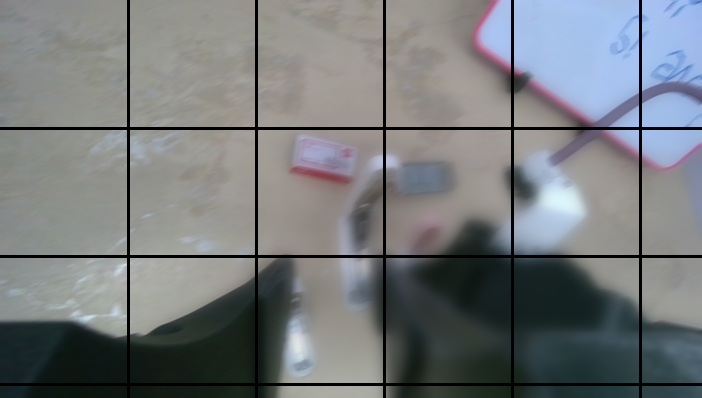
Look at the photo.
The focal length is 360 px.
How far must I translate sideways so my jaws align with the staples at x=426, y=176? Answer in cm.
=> Estimate: 9.5 centimeters right.
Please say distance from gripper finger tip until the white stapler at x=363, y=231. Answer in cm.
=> About 22.2 centimeters.
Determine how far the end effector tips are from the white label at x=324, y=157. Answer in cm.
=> Around 25.9 centimeters to the white label at x=324, y=157.
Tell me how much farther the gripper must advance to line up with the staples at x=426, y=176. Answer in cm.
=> 24.2 centimeters in the pointing direction.
